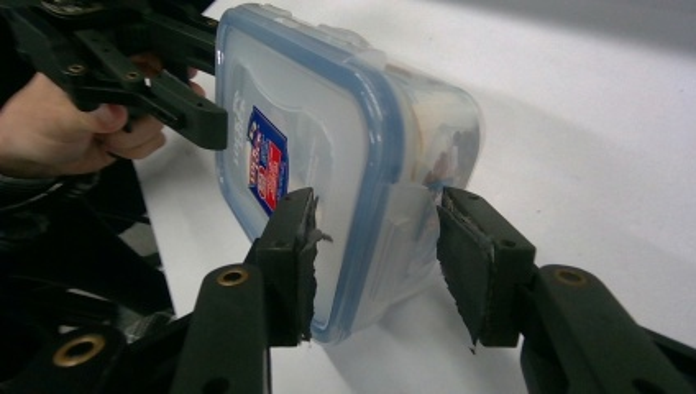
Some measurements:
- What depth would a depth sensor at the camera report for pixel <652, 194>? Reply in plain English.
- Roughly 0.124 m.
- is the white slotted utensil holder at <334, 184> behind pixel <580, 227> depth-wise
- I can't tell, because I don't see any white slotted utensil holder.
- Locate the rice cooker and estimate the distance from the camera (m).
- I can't see the rice cooker here.
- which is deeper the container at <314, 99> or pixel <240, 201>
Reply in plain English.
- Pixel <240, 201> sits farther back.
